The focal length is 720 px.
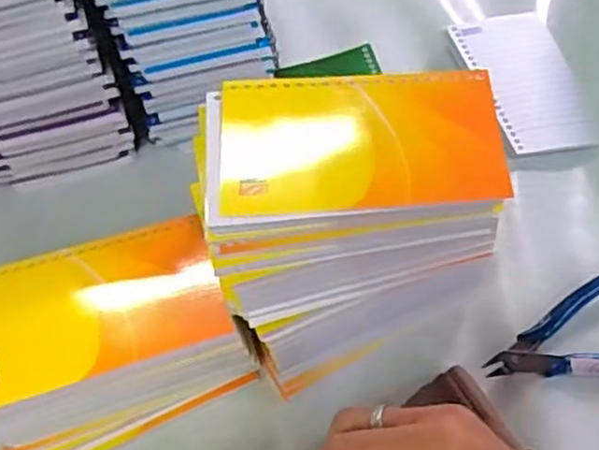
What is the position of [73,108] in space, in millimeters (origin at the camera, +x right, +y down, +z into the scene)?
(-139, -71, 500)

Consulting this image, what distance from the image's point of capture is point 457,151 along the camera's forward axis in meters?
0.334

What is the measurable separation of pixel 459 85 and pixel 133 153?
27.1 centimetres

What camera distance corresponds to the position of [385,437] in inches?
10.88

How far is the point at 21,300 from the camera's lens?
38.0 centimetres

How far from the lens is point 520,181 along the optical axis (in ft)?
1.609

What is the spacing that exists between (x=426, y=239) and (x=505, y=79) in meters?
0.234

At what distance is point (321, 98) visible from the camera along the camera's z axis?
1.168ft

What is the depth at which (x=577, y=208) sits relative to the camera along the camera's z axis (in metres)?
0.475

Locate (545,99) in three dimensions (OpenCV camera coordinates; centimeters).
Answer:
(17.9, -9.1, 51.0)

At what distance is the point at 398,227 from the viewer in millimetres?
330

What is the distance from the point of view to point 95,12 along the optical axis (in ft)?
1.499

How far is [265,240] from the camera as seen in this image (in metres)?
0.327

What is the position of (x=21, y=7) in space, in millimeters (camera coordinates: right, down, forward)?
(-146, -115, 438)
